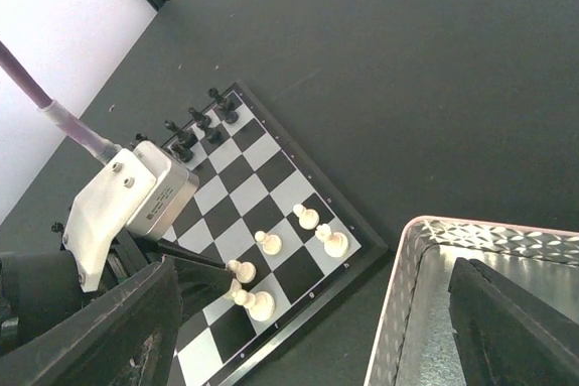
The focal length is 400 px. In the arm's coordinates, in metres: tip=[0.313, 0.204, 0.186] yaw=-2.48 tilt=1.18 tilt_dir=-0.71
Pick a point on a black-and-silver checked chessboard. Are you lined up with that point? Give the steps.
Black-and-silver checked chessboard: at (254, 173)
Going straight down, the gripper lands at: (449, 384)
Error right in the image: about -0.135 m
Error up in the image: about 0.173 m
Image right, in the arm's axes = (cos(yaw), sin(yaw)) = (cos(-2.48), sin(-2.48)) = (-0.789, -0.614)
Image up, in the arm's axes = (-sin(yaw), cos(yaw)) = (0.614, -0.789)
Move = error right * image right + error up * image up = -0.135 * (-0.789, -0.614) + 0.173 * (0.614, -0.789) = (0.213, -0.054) m
New position = tip + move = (0.313, 0.204) + (0.213, -0.054) = (0.526, 0.150) m
Distance to move = sqrt(0.213^2 + (-0.054)^2) = 0.220 m
Lined up (within 0.02 m)? 0.220 >= 0.02, so no
